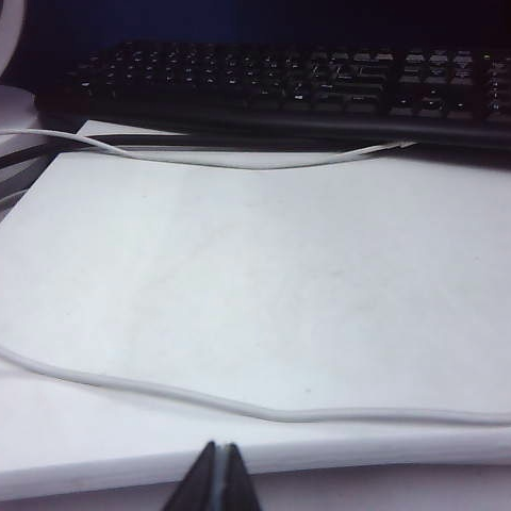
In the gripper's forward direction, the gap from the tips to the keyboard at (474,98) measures 11.5 inches.
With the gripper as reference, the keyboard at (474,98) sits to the right.
